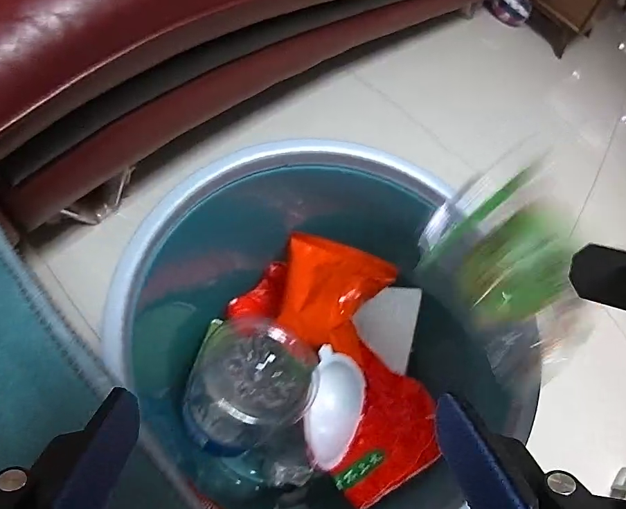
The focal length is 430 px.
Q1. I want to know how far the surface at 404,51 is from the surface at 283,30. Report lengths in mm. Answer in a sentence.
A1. They're about 591 millimeters apart.

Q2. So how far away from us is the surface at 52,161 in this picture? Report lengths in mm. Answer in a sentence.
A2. I'd estimate 444 millimeters.

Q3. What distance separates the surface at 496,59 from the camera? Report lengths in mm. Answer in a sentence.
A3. I'd say 1187 millimeters.

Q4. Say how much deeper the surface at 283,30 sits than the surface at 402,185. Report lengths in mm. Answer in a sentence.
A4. My estimate is 341 millimeters.

